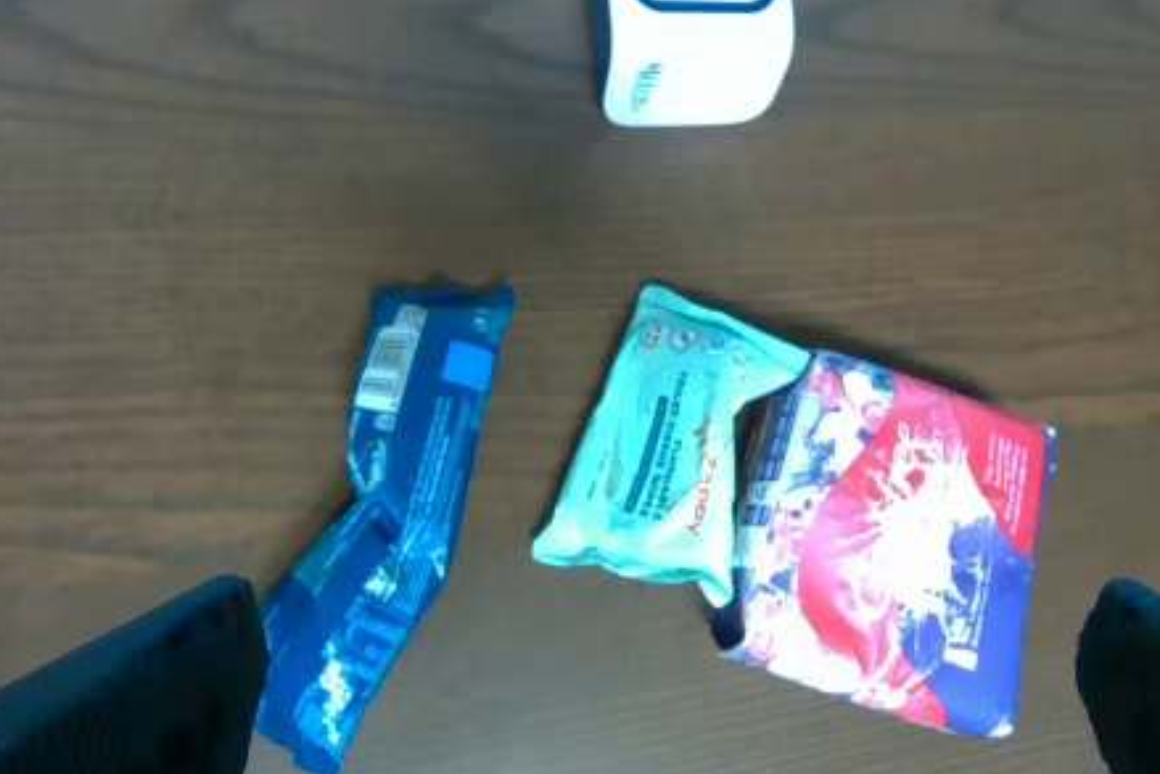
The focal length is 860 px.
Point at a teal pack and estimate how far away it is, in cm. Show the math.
Position in the image: (640, 521)
Edge pixels: (630, 577), (738, 322)
Size in the image = √((738 - 630)² + (577 - 322)²) = 277 px
Actual size ≈ 11.8 cm
Depth = focal length · actual size / size in the image = 860 · 11.8 / 277 = 36.6 cm
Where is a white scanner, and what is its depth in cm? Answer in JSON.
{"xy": [693, 17], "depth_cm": 37.9}
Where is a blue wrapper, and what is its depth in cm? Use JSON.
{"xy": [347, 608], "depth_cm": 30.1}
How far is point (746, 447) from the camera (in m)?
0.360
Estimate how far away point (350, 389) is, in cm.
35.5
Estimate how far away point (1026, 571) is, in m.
0.340
